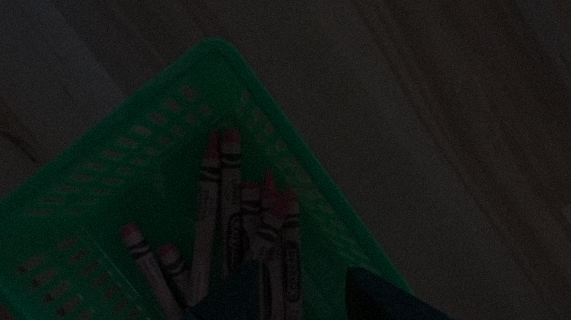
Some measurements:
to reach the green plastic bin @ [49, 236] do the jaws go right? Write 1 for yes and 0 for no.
0
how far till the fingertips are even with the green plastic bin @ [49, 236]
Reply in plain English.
5.7 cm along the approach axis.
